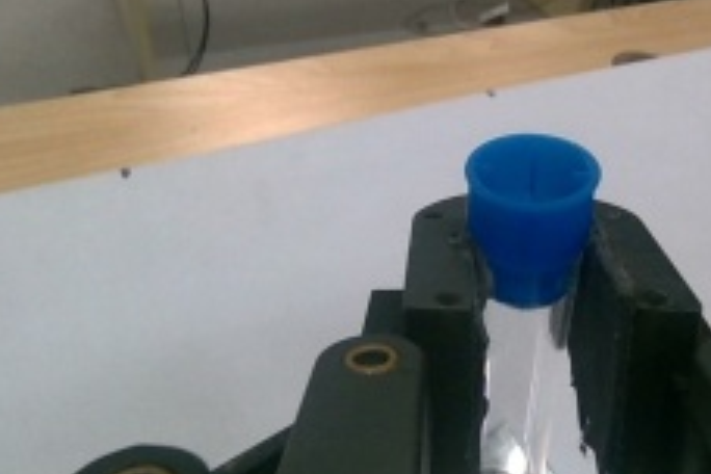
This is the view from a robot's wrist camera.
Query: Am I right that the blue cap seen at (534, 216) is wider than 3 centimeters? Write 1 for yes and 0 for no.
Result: 0
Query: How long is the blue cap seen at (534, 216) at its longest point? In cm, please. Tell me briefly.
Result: The real-world length of the blue cap seen at (534, 216) comes to approximately 2.6 centimeters.
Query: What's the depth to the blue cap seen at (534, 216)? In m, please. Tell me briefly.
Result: The estimated depth of the blue cap seen at (534, 216) from the camera is 0.092 meters.
